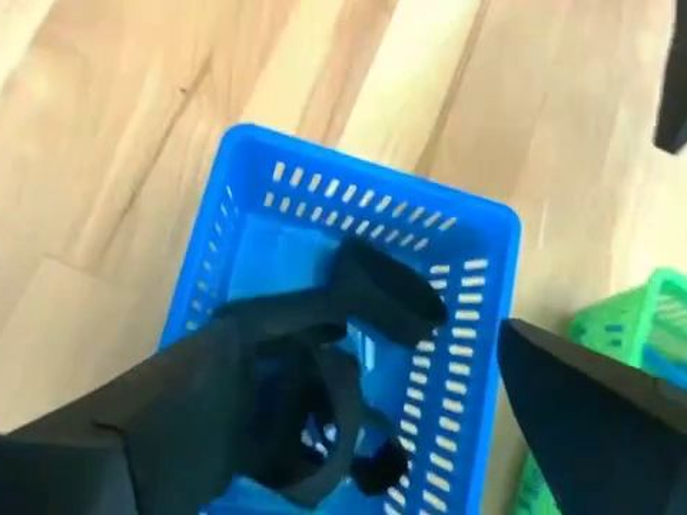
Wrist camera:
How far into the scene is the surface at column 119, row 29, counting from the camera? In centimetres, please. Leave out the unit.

20.2

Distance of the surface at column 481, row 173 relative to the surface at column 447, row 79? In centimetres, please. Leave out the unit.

5.3

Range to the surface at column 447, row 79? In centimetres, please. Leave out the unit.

24.4

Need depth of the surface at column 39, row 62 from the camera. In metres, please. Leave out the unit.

0.191

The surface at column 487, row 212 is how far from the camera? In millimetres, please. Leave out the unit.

173

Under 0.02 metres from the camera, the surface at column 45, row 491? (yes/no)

No

